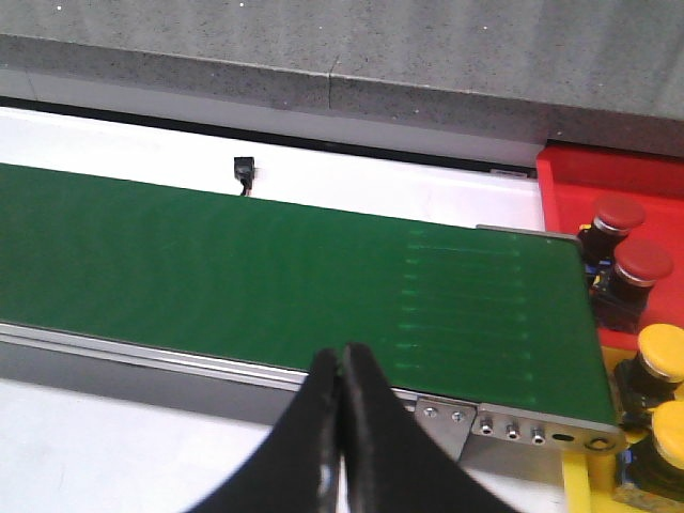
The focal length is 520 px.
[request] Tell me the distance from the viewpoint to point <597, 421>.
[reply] approximately 289 mm
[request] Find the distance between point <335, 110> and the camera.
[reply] approximately 546 mm
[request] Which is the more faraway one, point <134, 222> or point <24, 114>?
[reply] point <24, 114>
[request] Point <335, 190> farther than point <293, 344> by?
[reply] approximately 219 mm
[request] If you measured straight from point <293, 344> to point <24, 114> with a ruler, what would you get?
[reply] approximately 510 mm
